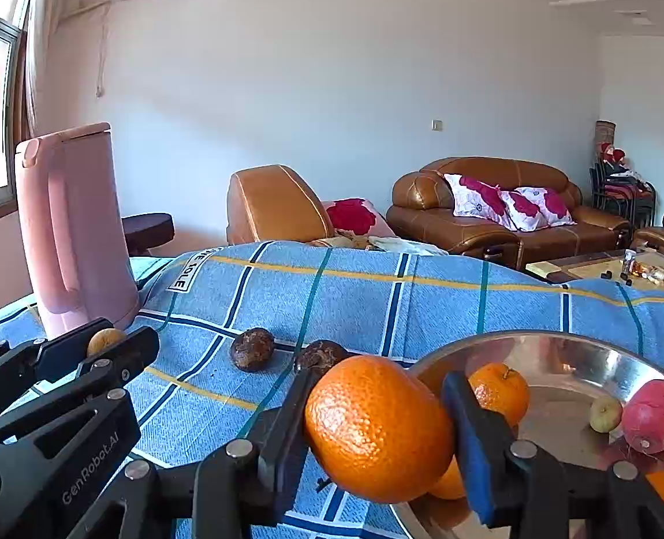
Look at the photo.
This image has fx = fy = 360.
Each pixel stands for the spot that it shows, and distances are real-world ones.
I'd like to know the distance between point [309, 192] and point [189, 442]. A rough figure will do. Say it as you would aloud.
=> one hundred twenty-three centimetres
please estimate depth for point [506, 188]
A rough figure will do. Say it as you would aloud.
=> two hundred sixty-two centimetres
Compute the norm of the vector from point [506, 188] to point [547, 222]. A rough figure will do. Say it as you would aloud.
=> forty-six centimetres
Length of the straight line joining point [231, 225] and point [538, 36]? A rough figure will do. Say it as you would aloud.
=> three hundred fifty-one centimetres
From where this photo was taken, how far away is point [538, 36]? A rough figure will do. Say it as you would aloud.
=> two hundred sixty-three centimetres
